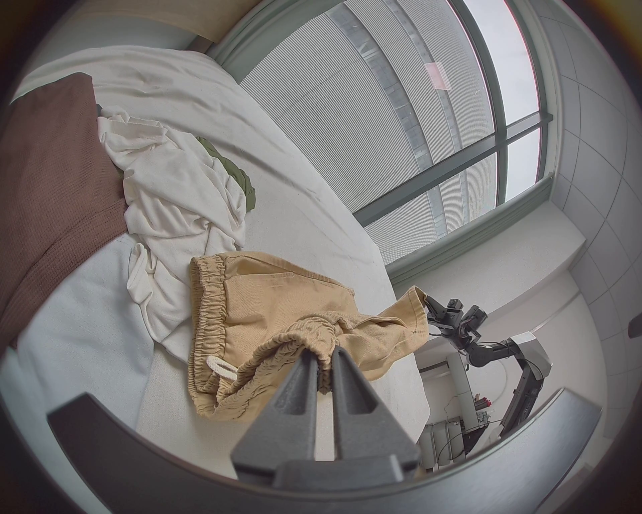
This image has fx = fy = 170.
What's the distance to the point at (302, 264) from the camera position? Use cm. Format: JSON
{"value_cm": 38.5}
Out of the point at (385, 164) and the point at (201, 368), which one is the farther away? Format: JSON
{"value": "point at (385, 164)"}
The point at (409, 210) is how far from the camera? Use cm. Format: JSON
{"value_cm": 142.6}
